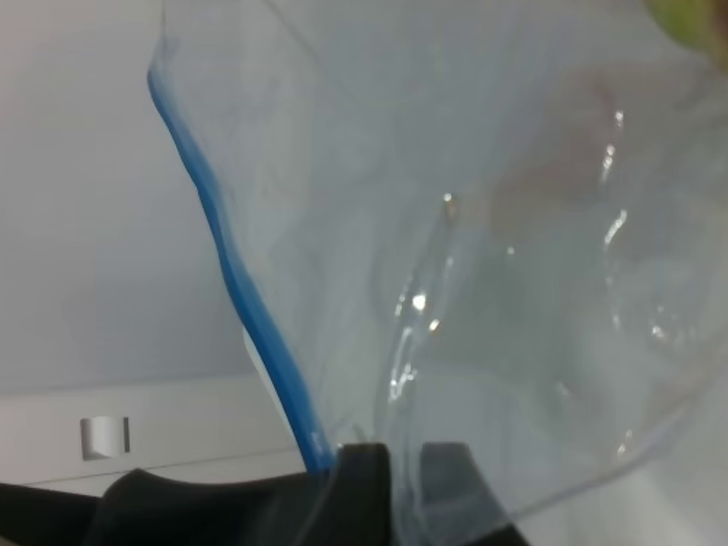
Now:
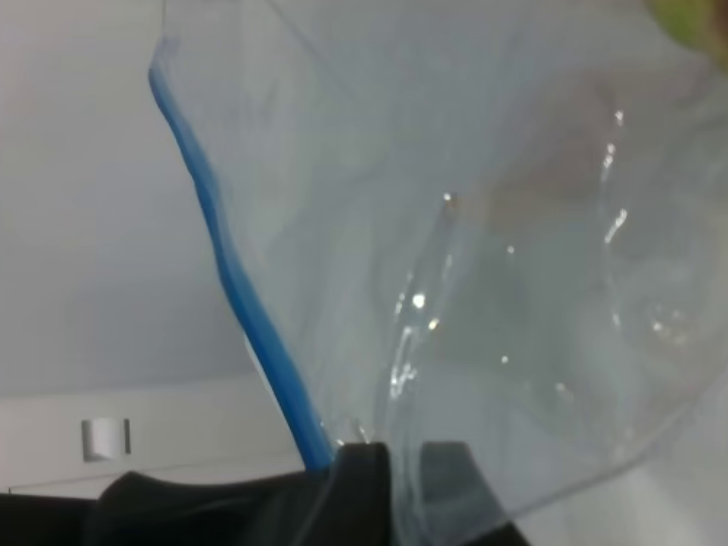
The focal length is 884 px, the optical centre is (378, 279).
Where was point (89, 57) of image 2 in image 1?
[88, 56]
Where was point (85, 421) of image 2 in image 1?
[84, 419]
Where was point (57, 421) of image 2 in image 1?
[56, 419]
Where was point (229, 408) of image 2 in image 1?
[228, 407]
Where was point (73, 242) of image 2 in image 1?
[72, 241]
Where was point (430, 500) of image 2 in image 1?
on the gripper
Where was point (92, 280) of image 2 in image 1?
[91, 279]
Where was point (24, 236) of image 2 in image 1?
[23, 235]
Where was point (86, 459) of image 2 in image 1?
[85, 457]
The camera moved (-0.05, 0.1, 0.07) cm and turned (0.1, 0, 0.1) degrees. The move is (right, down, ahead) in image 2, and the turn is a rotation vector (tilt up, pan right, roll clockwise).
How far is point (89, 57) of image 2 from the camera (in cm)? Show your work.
Same point in image 1: (88, 56)
Lens distortion: small
With the camera's turn undone = (88, 56) rotated by (-0.1, 0, -0.1) degrees = (88, 58)
Shift in x = 88 − 89 = -1 px, too small to triangulate
Depth by eye ≈ 67.8 cm
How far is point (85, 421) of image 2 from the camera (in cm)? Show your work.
Same point in image 1: (84, 419)
Lens distortion: small
With the camera's turn undone = (84, 419) rotated by (-0.1, 0, -0.1) degrees = (84, 421)
Shift in x = 84 − 85 = -1 px, too small to triangulate
Depth by eye ≈ 141.7 cm
